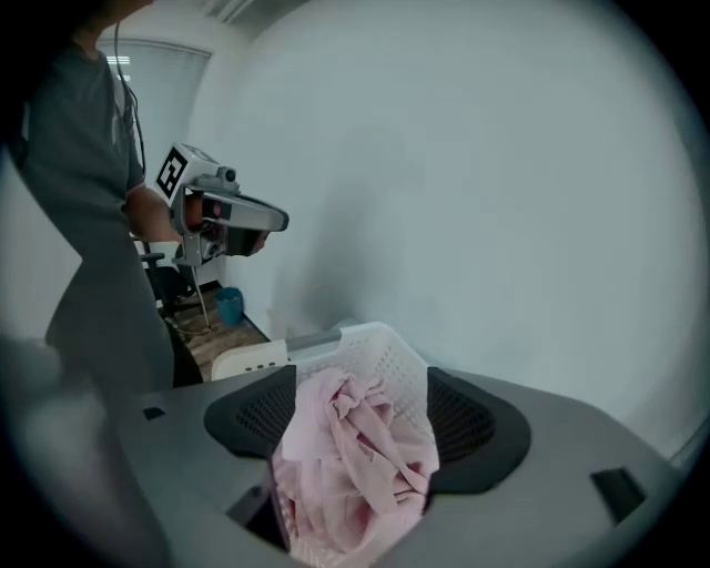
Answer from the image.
- Tell me the distance from the viewpoint to the spot at pixel <355, 247>.
(A) 2229 millimetres (B) 1152 millimetres (C) 596 millimetres
- C
- What's the z-distance of the spot at pixel <371, 163> from the camera?
(A) 254 millimetres (B) 479 millimetres
- B
- Judging from the image, how far is the spot at pixel <449, 267> from the spot at pixel <371, 163>?
(A) 415 millimetres (B) 666 millimetres
- A
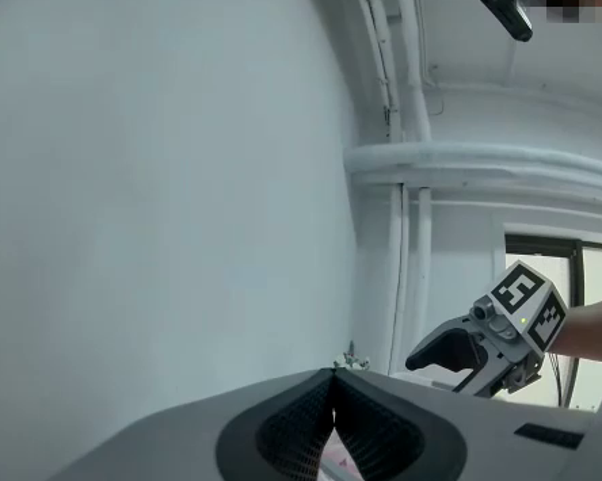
- Tell me the distance from the viewpoint to the spot at pixel <426, 229>.
(A) 853 millimetres (B) 1254 millimetres
- B
- What's the z-distance of the spot at pixel <430, 152> from the camera?
(A) 230 millimetres (B) 496 millimetres (C) 1069 millimetres
- C
- Judging from the image, how far is the spot at pixel <426, 229> from the spot at pixel <277, 205>?
(A) 144 millimetres (B) 282 millimetres (C) 553 millimetres (D) 1083 millimetres
- D
